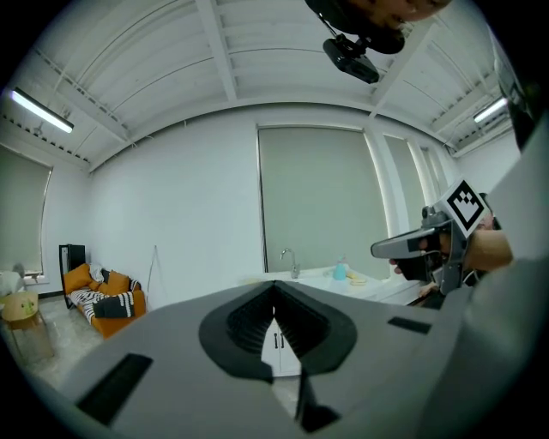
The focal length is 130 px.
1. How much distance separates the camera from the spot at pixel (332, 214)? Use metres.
about 1.380 metres
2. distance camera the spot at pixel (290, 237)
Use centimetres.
about 135.1 centimetres
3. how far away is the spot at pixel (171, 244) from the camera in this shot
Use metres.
about 1.138 metres
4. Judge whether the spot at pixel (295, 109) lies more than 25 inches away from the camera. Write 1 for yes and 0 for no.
1
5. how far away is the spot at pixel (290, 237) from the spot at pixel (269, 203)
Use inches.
about 16.7 inches
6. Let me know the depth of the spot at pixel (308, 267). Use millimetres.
about 1315 millimetres
